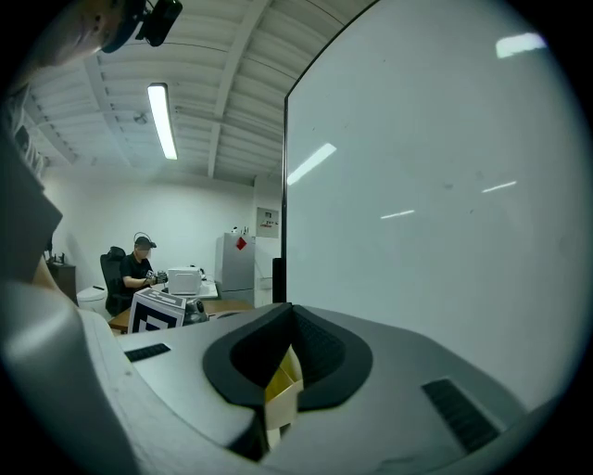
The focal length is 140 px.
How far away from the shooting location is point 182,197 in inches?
90.62

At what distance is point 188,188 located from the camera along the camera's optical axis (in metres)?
2.361

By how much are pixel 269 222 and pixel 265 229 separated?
19.1 cm

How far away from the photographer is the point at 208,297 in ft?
5.494

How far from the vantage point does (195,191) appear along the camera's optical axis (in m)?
2.442

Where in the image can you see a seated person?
(137, 270)

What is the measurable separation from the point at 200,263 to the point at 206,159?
79.42 inches

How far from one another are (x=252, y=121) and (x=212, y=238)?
87.72 inches

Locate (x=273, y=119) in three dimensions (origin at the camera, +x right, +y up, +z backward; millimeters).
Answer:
(-274, 1513, -1435)

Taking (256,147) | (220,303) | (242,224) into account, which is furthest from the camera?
(242,224)

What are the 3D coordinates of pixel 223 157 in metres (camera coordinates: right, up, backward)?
(-1.307, 1.503, -2.180)

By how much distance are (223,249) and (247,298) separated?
1051mm

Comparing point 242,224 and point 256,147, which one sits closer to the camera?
point 256,147

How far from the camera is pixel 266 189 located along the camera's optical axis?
10.067 ft

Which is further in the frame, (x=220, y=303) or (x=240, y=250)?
(x=240, y=250)

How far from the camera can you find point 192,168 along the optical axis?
2.293 m

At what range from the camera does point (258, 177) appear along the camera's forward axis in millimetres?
2953

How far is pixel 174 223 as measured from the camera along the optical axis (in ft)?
7.338
